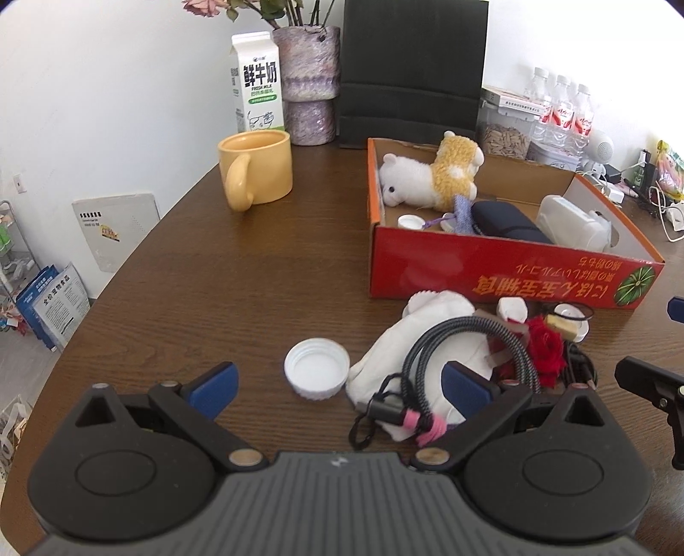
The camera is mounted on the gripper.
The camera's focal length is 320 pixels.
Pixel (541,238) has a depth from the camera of 283 mm.
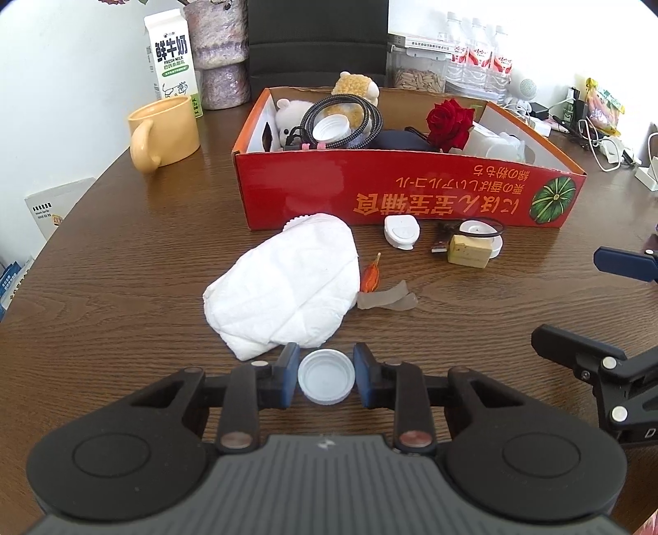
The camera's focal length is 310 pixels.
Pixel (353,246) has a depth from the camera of 206 mm.
